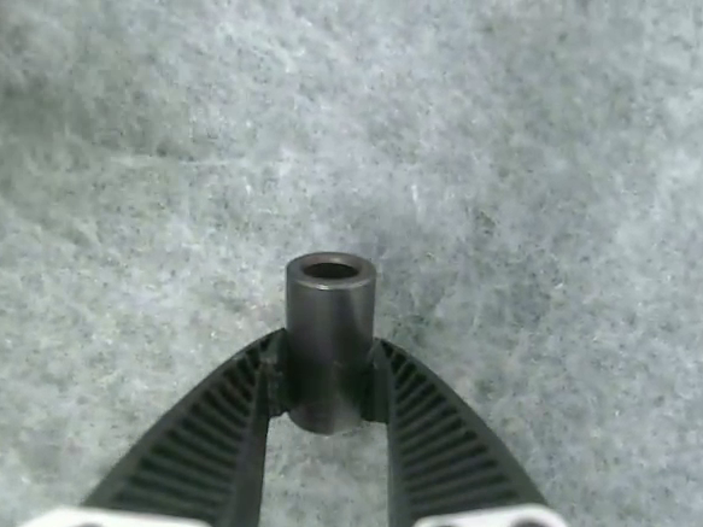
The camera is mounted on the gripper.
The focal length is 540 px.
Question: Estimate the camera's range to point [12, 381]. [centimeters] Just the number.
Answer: 13.9

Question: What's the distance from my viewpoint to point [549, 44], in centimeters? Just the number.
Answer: 17.1

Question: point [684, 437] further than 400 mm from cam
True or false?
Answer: false

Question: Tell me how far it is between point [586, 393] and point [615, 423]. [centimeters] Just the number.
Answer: 1.2

